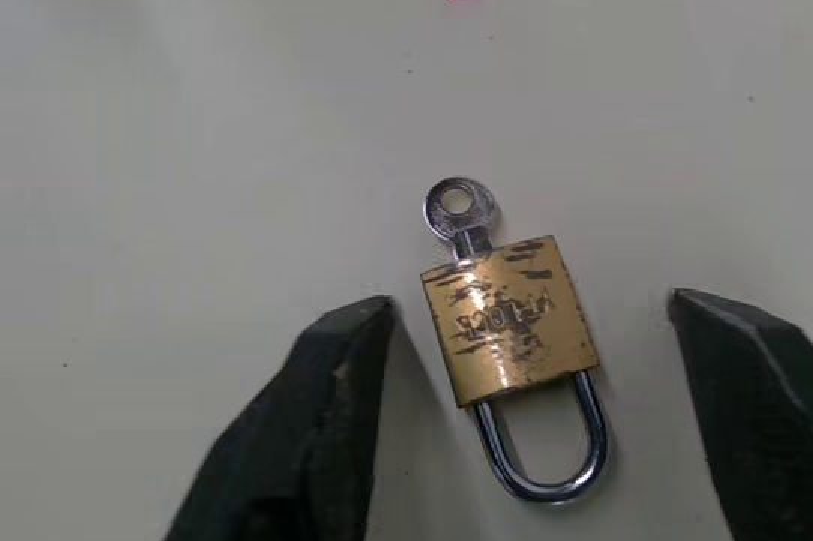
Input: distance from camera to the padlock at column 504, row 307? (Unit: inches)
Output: ~4 inches
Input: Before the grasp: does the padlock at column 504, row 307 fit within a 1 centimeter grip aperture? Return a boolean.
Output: false
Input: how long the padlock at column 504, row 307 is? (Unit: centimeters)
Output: ~6 centimeters
